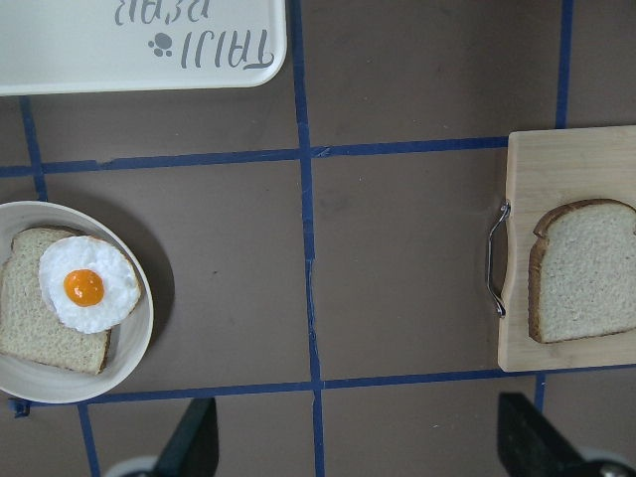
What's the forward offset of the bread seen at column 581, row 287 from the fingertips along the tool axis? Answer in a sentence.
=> The along-axis distance from the fingertips to the bread seen at column 581, row 287 works out to 0.275 m.
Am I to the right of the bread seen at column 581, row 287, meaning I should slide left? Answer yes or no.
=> No
